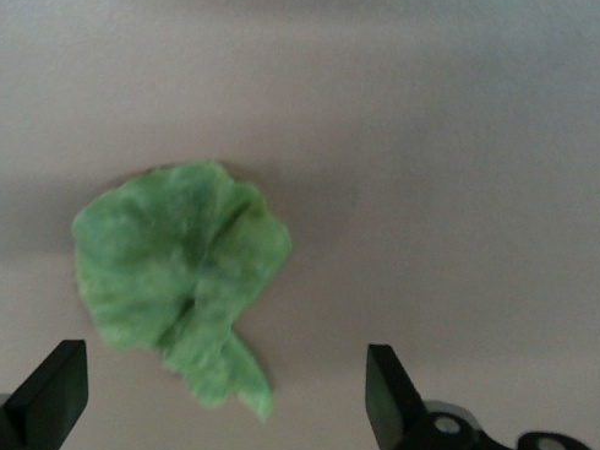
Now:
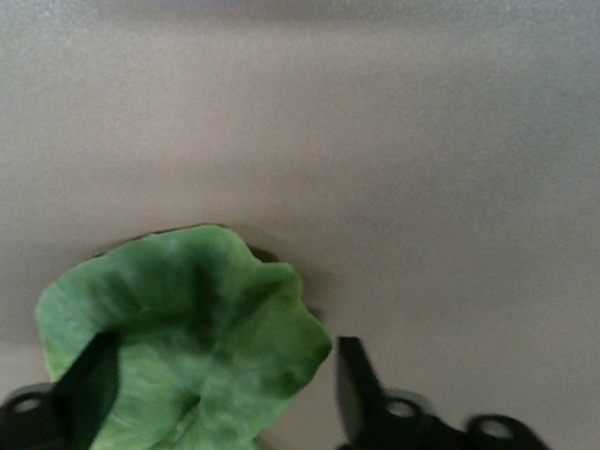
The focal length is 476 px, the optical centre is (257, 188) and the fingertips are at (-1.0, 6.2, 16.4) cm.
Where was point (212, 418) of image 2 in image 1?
[205, 308]
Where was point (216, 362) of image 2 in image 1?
[205, 267]
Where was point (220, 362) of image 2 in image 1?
[209, 267]
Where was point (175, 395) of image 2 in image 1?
[175, 297]
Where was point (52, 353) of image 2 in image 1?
[82, 266]
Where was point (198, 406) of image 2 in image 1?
[193, 305]
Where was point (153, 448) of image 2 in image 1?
[159, 343]
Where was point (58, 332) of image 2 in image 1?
[87, 248]
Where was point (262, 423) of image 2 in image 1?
[244, 302]
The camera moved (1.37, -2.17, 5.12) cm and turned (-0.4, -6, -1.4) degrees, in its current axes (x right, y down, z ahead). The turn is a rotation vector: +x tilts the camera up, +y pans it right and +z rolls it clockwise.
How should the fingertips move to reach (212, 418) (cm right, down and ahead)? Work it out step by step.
Same point in image 1: (205, 308)
Lens distortion: small
Without the rotation = (205, 308) rotated by (0.4, 6, 1.4) degrees = (252, 303)
Disparity in y = 303 − 418 = -115 px
Pixels from centre = 303 − 188 = 115 px
Depth = (focal length × move down − pixels from centre × move ahead) ÷ disparity = (476 × (-2.17) − 115 × 5.12) ÷ (-115) = (-1032.92 − 588.8) ÷ (-115) = -1621.72 ÷ (-115) = 14.1 cm
Right of the camera = (x − centre x) × depth ÷ focal length = (212 − 257) × 14.1 ÷ 476 = -1.3 cm
Down from the camera = (y − centre y) × depth ÷ focal length = (418 − 188) × 14.1 ÷ 476 = 6.8 cm
Offset = (right, down, depth) − fingertips = (-1.3, 6.8, 14.1) − (-1.0, 6.2, 16.4) = (-0.3, 0.6, -2.3) cm
Between the fingers? yes
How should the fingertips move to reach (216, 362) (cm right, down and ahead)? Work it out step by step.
Same point in image 1: (205, 267)
Lens distortion: small
Without the rotation = (205, 267) rotated by (0.4, 6, 1.4) degrees = (253, 262)
Disparity in y = 262 − 362 = -100 px
Pixels from centre = 262 − 188 = 74 px
Depth = (focal length × move down − pixels from centre × move ahead) ÷ disparity = (476 × (-2.17) − 74 × 5.12) ÷ (-100) = (-1032.92 − 378.88) ÷ (-100) = -1411.8 ÷ (-100) = 14.1 cm
Right of the camera = (x − centre x) × depth ÷ focal length = (216 − 257) × 14.1 ÷ 476 = -1.2 cm
Down from the camera = (y − centre y) × depth ÷ focal length = (362 − 188) × 14.1 ÷ 476 = 5.2 cm
Offset = (right, down, depth) − fingertips = (-1.2, 5.2, 14.1) − (-1.0, 6.2, 16.4) = (-0.2, -1.0, -2.3) cm
Between the fingers? maybe
